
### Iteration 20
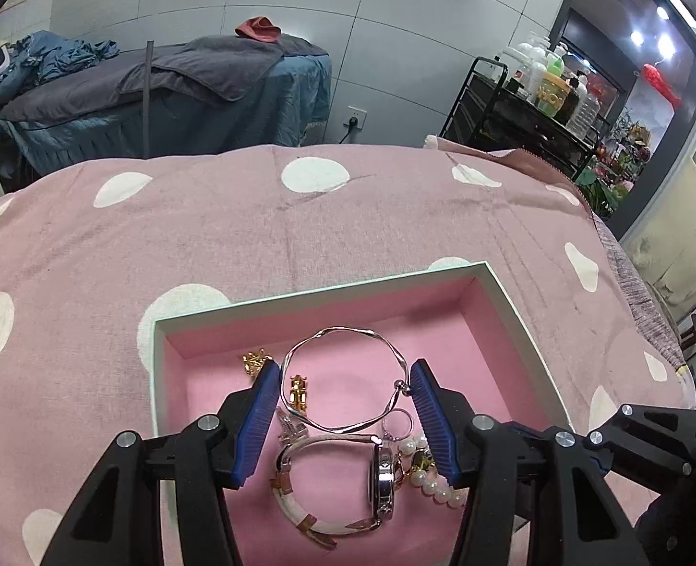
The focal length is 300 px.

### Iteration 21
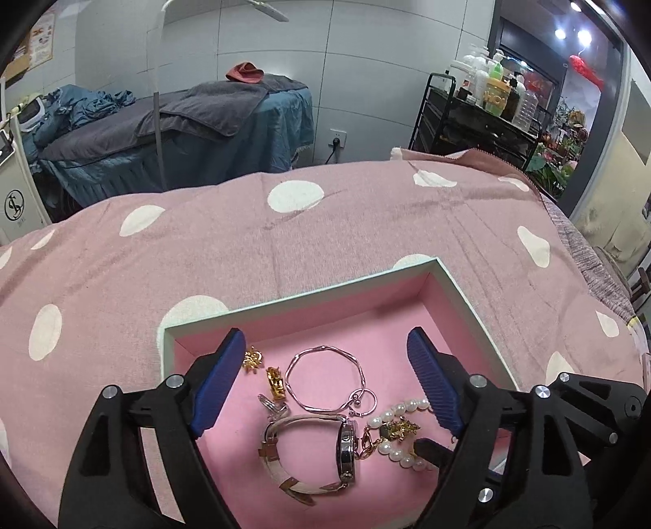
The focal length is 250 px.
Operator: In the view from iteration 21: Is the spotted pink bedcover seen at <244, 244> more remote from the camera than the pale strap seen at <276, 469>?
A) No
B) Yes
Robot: B)
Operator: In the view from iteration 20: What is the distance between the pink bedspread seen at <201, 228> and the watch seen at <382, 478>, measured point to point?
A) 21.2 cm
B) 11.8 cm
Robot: A)
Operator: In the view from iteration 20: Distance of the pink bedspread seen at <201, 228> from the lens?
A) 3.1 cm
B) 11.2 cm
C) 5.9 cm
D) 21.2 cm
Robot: D)
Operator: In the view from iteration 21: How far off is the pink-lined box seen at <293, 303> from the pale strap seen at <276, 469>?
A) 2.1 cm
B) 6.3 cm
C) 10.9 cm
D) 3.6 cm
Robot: C)
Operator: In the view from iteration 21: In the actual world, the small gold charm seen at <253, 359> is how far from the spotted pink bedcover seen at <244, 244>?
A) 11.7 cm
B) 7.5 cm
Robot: A)
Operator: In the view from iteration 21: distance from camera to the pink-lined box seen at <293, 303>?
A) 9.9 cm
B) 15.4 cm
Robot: B)
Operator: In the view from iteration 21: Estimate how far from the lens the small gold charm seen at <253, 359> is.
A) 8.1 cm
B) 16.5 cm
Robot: B)
